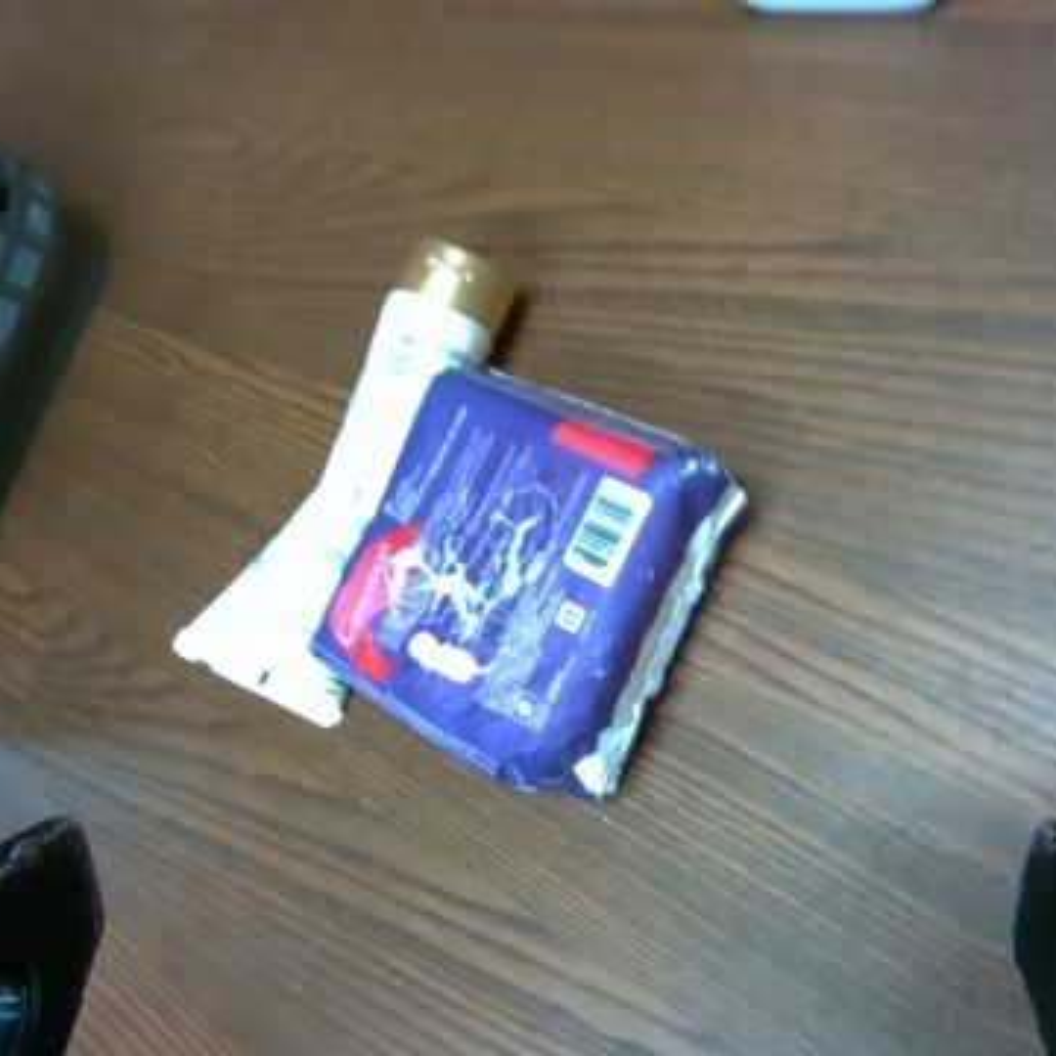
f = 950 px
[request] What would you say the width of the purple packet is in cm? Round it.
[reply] 12
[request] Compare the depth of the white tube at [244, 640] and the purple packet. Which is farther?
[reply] white tube
